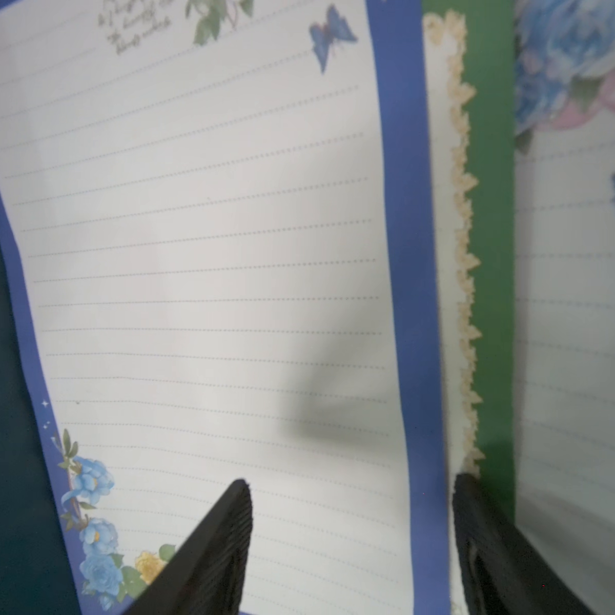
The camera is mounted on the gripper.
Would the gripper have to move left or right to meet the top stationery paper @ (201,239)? left
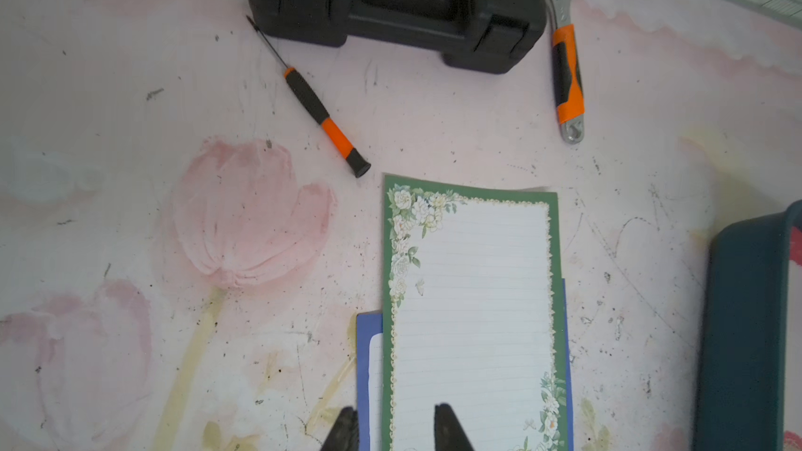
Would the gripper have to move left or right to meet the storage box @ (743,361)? right
